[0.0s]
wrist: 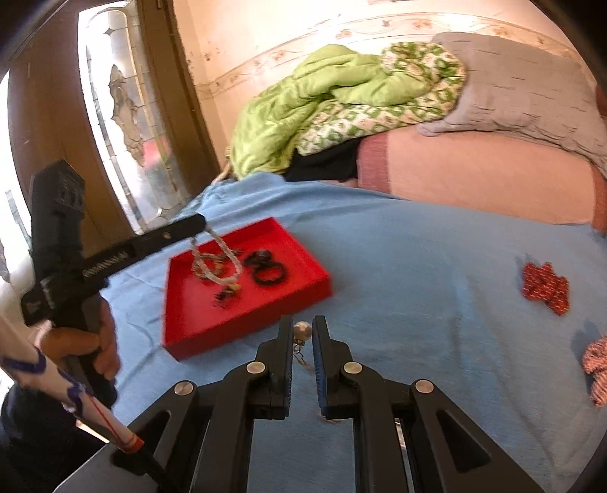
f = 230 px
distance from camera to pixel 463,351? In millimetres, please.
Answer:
About 191 millimetres
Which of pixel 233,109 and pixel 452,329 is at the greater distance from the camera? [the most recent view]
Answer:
Pixel 233,109
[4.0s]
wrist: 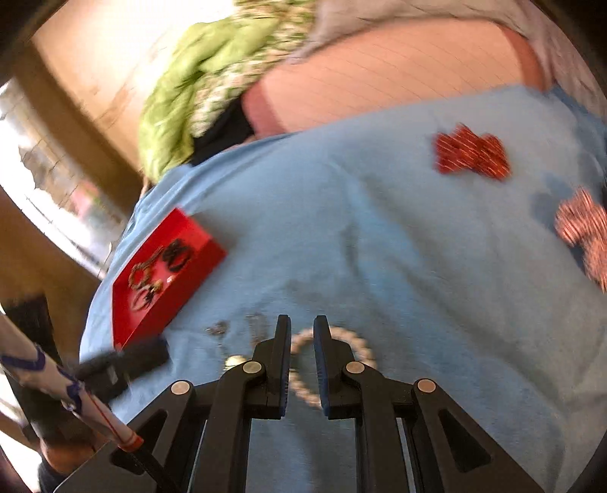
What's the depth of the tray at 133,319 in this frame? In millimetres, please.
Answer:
About 330 millimetres
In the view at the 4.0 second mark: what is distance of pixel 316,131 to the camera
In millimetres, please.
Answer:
About 439 millimetres
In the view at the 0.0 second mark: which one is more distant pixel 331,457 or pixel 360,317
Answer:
Pixel 360,317
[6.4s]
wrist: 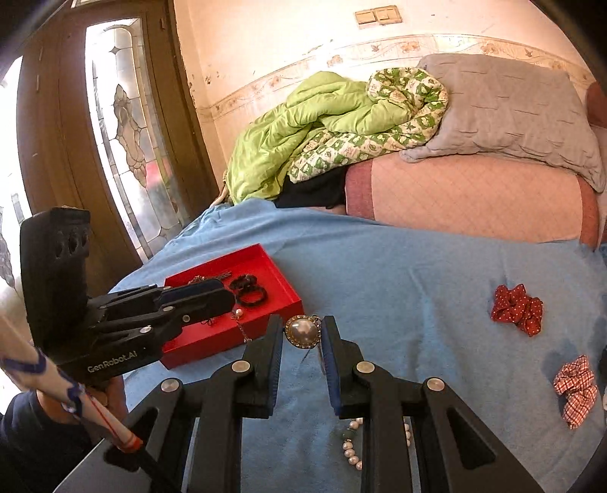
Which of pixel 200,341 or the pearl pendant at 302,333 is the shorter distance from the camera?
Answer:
The pearl pendant at 302,333
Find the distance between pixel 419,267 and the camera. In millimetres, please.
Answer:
About 385 millimetres
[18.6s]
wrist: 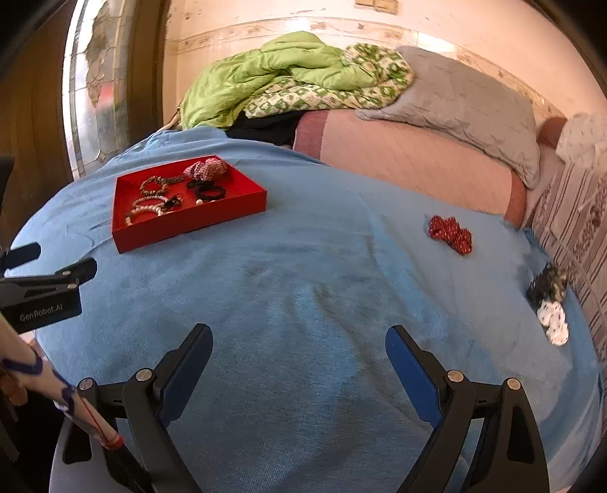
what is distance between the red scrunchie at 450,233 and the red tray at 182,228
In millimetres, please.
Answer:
About 421 millimetres
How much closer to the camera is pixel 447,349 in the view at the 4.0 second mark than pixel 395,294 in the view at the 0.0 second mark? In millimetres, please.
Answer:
165 millimetres
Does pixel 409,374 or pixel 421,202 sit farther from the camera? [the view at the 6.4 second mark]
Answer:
Pixel 421,202
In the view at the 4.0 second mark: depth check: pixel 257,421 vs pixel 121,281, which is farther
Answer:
Pixel 121,281
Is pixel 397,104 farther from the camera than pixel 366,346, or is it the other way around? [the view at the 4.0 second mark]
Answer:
Pixel 397,104
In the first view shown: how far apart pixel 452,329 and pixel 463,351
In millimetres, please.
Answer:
About 33 millimetres
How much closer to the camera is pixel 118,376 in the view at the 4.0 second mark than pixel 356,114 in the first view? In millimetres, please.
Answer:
404 millimetres
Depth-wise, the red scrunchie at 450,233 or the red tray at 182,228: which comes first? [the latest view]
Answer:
The red tray
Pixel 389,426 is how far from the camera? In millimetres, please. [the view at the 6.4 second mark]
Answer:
About 49 millimetres
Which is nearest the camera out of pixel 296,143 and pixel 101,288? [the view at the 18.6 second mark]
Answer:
Pixel 101,288
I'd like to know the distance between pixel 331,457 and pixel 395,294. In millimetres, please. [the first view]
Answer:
About 214 millimetres
